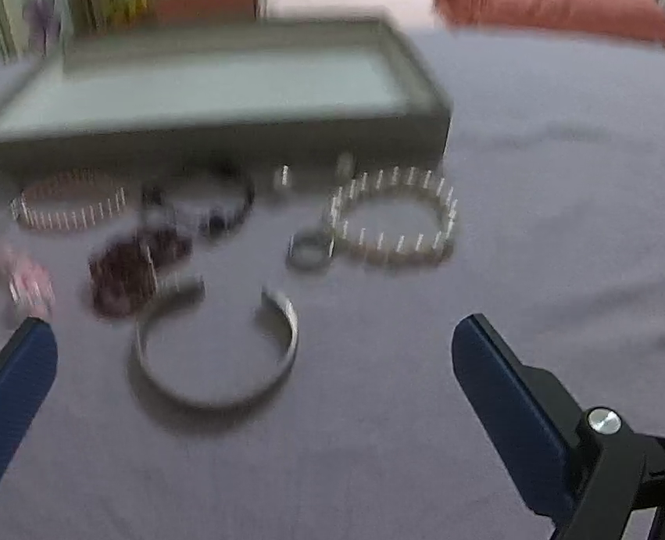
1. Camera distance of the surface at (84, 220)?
9.6 inches
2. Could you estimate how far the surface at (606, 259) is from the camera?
9.1 inches
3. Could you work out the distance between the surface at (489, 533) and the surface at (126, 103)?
14.7 inches
